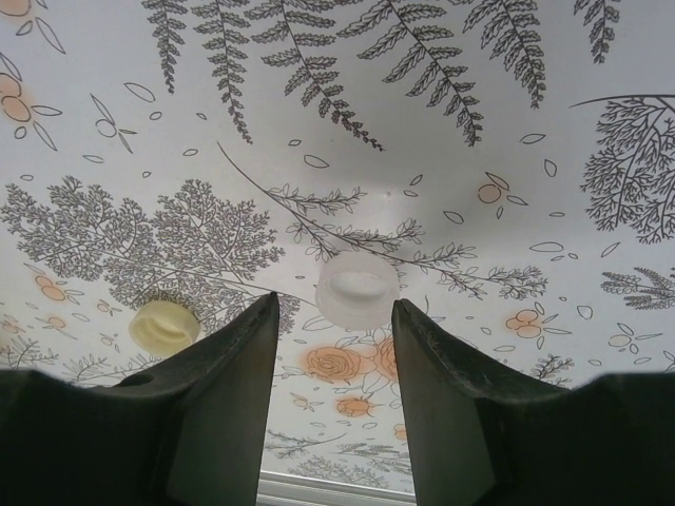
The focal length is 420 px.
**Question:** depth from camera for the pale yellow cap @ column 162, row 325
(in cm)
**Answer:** 20.3 centimeters.

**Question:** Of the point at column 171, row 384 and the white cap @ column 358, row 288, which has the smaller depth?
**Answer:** The point at column 171, row 384.

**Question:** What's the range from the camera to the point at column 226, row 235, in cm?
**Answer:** 16.4 centimeters.

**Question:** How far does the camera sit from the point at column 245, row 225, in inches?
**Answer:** 6.3 inches.

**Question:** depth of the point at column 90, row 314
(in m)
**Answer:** 0.208 meters.

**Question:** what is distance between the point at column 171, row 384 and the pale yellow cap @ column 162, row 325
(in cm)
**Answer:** 14.6 centimeters.

